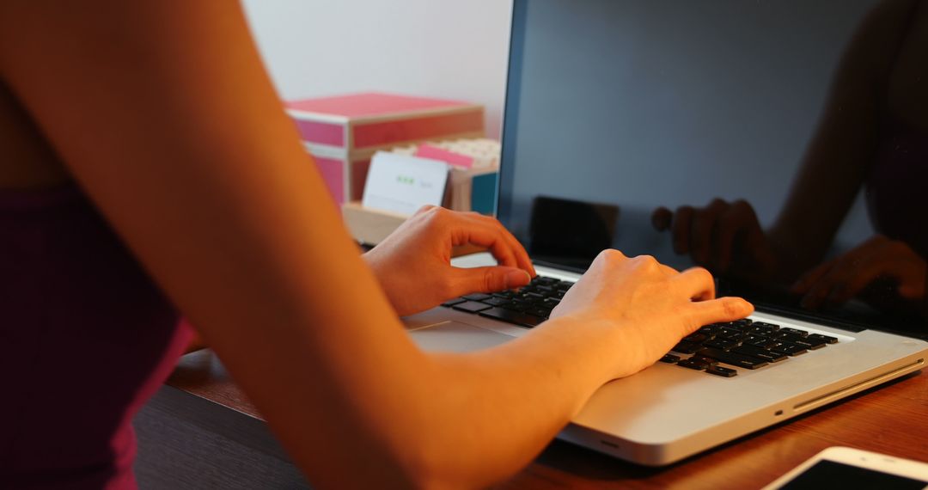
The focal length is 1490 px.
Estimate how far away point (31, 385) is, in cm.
76.2
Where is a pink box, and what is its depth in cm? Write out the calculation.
Pixel: (374, 131)
Endpoints: (305, 143), (482, 112)
Apparent size = √((482 - 305)² + (143 - 112)²) = 180 px
Real size ≈ 17.6 cm
Depth = focal length · real size / apparent size = 1490 · 17.6 / 180 = 145.7 cm
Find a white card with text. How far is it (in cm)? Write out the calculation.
Pixel: (404, 183)
Endpoints: (363, 186), (448, 179)
Apparent size = √((448 - 363)² + (186 - 179)²) = 85 px
Real size ≈ 7.7 cm
Depth = focal length · real size / apparent size = 1490 · 7.7 / 85 = 135.0 cm
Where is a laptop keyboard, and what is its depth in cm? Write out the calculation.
Pixel: (685, 353)
Endpoints: (445, 303), (835, 342)
Apparent size = √((835 - 445)² + (342 - 303)²) = 392 px
Real size ≈ 26.4 cm
Depth = focal length · real size / apparent size = 1490 · 26.4 / 392 = 100.3 cm
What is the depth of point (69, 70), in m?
0.70
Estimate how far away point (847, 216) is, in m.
1.07
